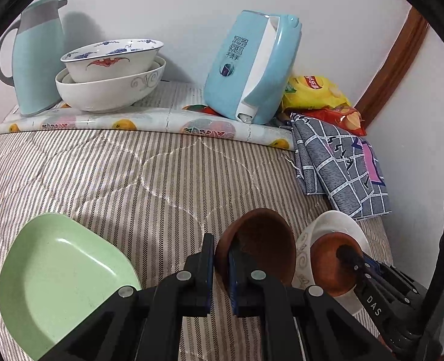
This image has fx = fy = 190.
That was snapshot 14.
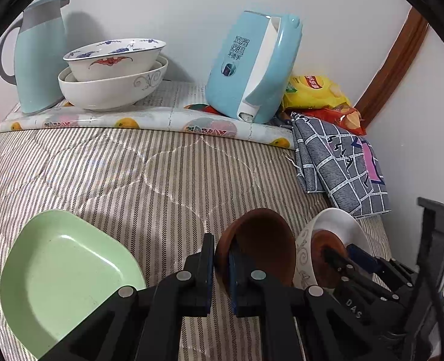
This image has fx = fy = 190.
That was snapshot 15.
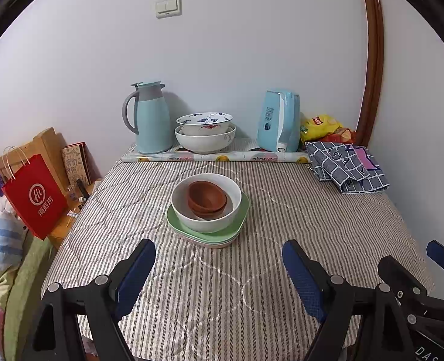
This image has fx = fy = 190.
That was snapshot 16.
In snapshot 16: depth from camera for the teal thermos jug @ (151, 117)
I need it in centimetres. ~53.4 centimeters.
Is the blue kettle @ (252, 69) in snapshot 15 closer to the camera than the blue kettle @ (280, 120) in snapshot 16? Yes.
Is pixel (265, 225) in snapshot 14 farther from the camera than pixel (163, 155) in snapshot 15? No.
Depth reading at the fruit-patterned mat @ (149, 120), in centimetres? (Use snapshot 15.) ~24.2 centimeters.
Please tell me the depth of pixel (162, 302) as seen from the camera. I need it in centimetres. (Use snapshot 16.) ~22.6 centimeters.
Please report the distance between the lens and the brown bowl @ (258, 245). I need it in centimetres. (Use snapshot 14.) ~13.1 centimeters.
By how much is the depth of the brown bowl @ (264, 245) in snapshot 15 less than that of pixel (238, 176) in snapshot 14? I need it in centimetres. 11.8 centimeters.
